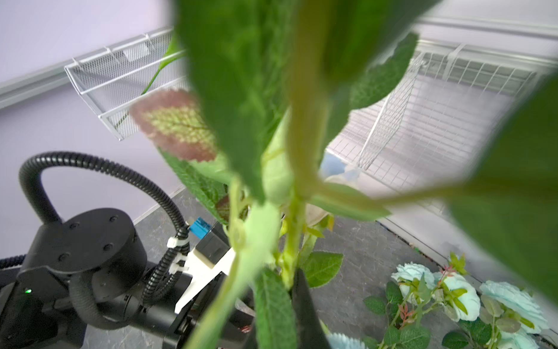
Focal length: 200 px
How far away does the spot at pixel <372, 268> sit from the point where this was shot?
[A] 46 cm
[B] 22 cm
[A]
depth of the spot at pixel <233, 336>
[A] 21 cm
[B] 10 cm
[A]
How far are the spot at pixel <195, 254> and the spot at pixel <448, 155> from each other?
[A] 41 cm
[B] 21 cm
[A]
